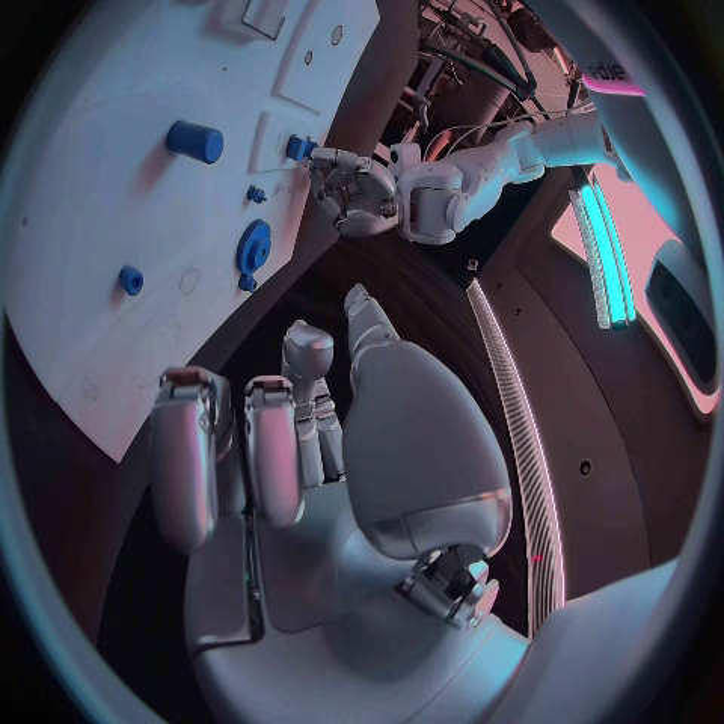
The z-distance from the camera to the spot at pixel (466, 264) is 2.89 metres.
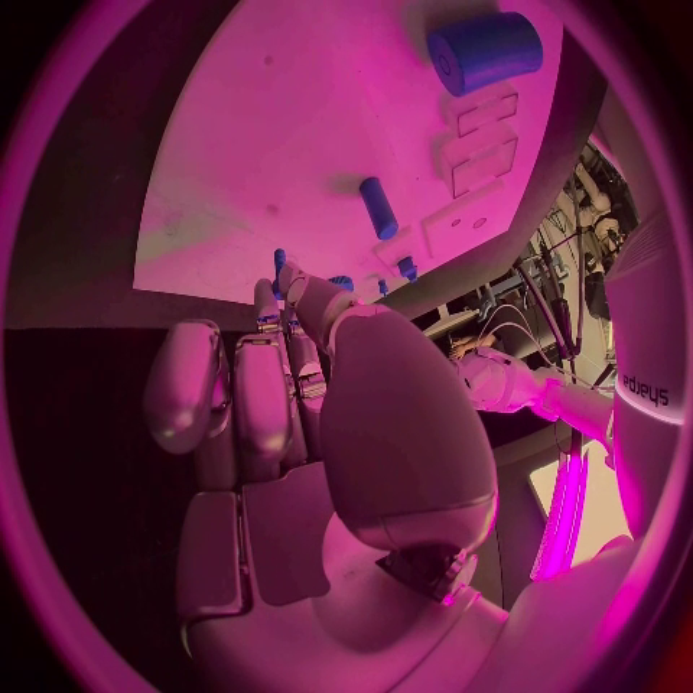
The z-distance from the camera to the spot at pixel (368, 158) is 0.12 metres.
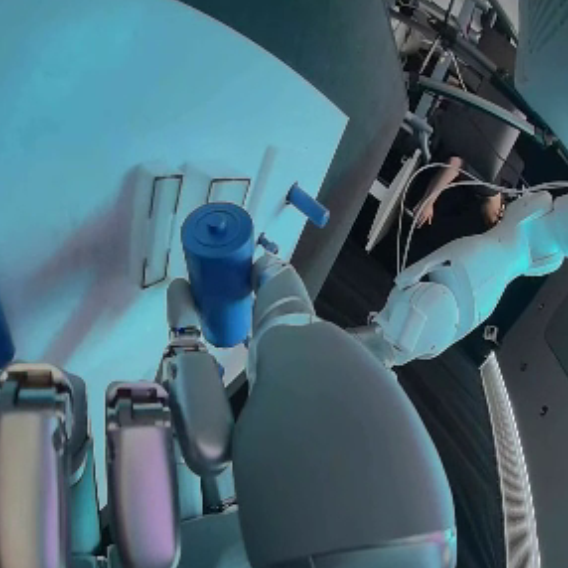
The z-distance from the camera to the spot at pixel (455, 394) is 1.96 metres.
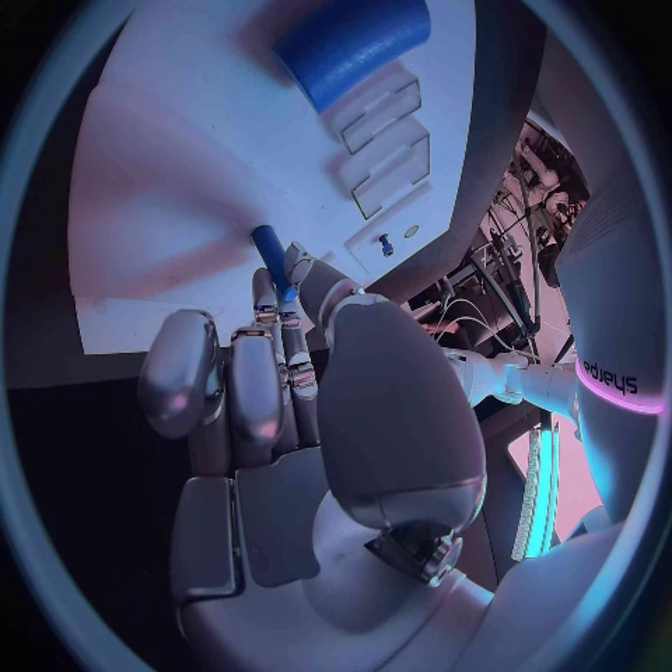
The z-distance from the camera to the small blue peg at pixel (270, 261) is 0.13 metres.
